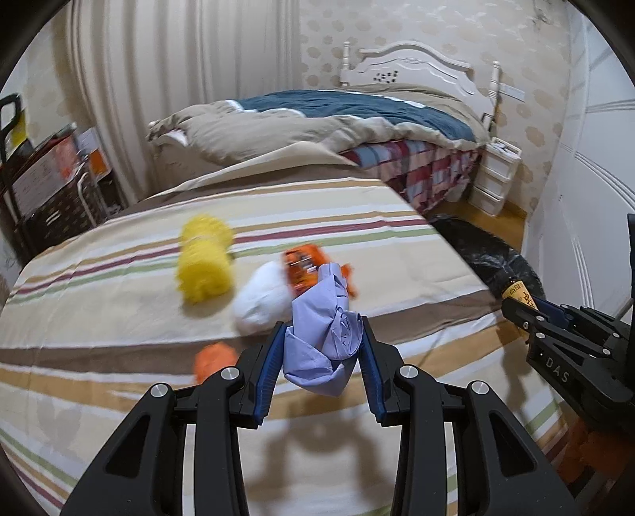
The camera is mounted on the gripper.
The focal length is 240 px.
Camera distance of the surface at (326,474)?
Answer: 10.5 cm
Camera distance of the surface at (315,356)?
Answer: 9.8 cm
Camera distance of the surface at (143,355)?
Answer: 15.2 cm
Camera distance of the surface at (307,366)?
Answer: 9.6 cm
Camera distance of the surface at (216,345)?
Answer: 15.1 cm
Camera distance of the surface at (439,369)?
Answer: 15.2 cm
